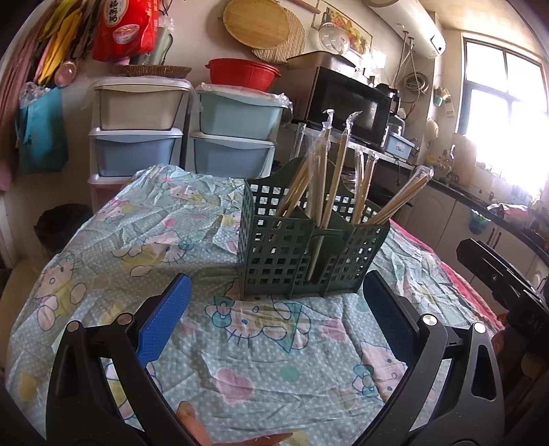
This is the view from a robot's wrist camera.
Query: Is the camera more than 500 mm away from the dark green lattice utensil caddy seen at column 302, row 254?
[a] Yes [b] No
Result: [b] No
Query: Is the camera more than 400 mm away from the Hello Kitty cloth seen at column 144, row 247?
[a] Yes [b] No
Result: [b] No
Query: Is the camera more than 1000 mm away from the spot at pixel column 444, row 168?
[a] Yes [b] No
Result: [a] Yes
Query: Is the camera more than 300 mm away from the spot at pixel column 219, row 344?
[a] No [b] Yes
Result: [a] No
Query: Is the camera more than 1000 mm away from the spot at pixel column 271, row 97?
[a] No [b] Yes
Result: [a] No
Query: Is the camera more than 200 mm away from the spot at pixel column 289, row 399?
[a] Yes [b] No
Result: [b] No
